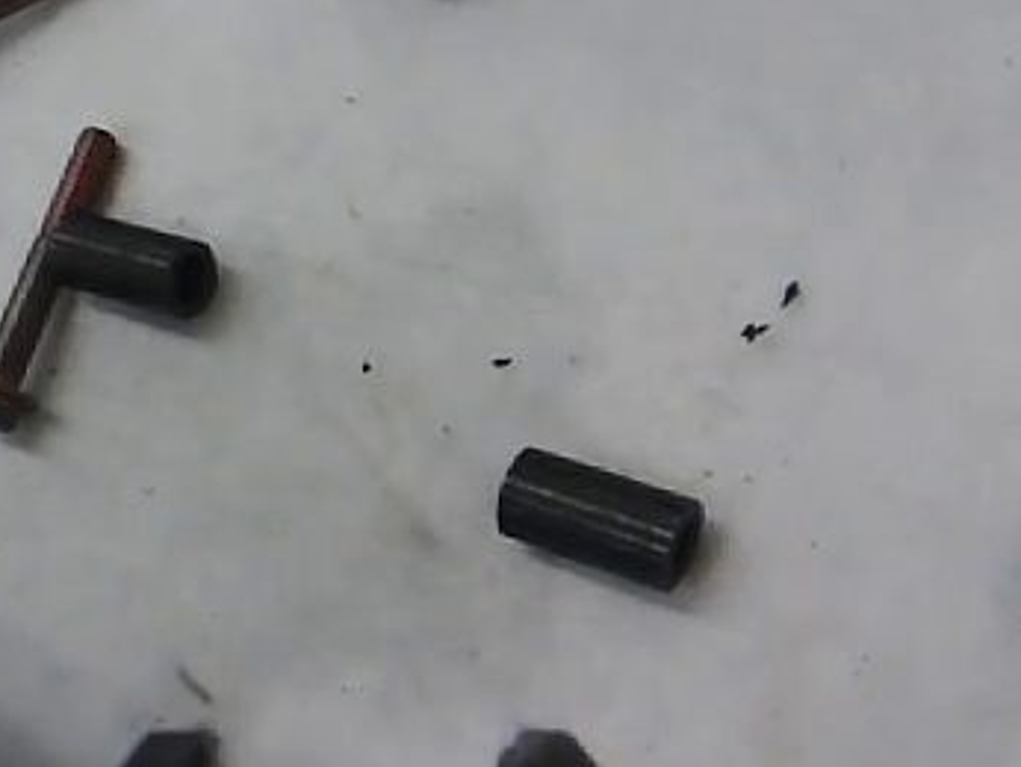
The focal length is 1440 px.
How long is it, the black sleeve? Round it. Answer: About 4cm.
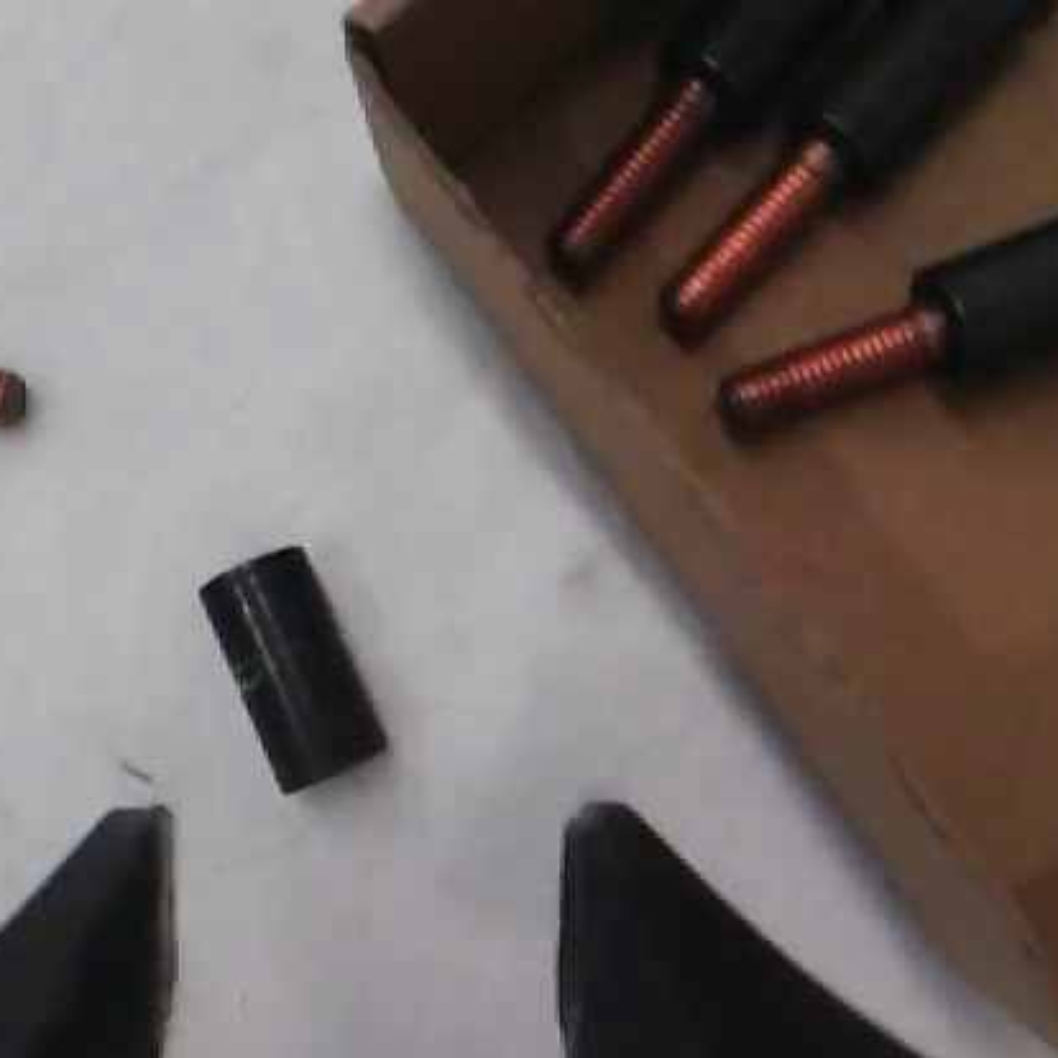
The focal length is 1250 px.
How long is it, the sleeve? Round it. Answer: About 4cm.
